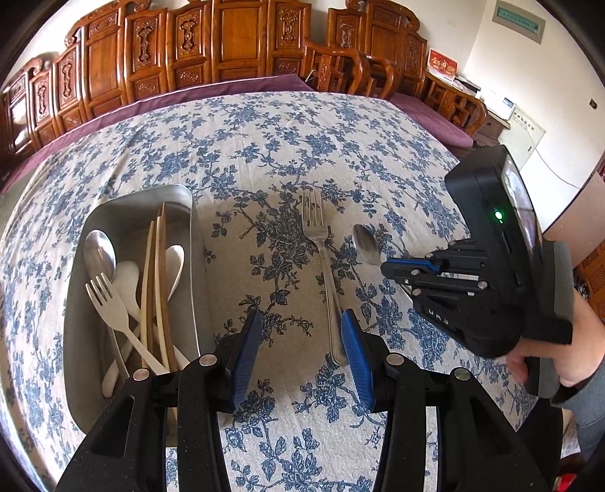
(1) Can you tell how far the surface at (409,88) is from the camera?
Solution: ~107.8 cm
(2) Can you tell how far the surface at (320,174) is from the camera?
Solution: ~29.9 cm
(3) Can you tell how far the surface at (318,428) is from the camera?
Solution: ~14.3 cm
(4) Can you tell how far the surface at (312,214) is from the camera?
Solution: ~25.5 cm
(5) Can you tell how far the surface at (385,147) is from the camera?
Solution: ~37.6 cm
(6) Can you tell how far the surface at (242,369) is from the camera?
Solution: ~7.8 cm
